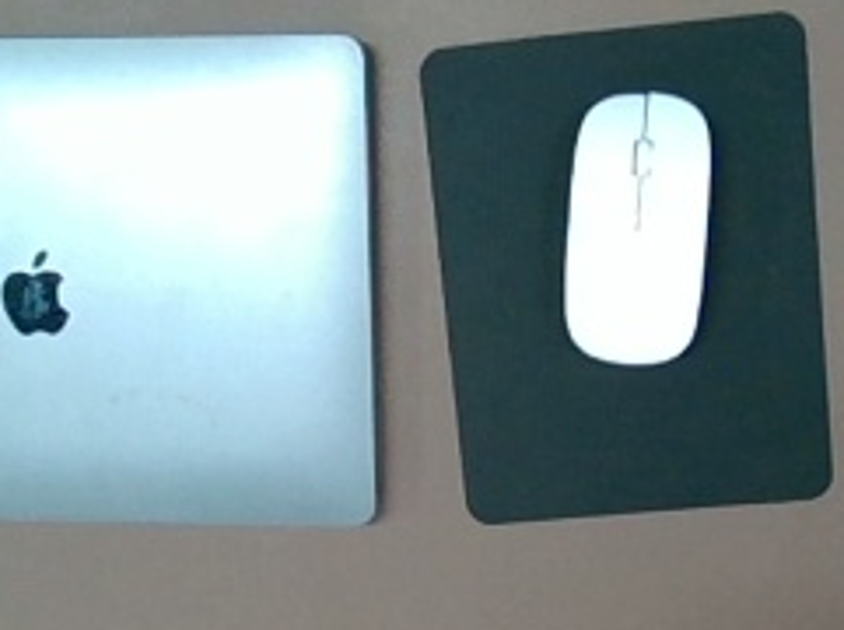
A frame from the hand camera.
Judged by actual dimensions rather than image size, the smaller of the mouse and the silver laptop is the mouse.
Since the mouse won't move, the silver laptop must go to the right in the image to meet it.
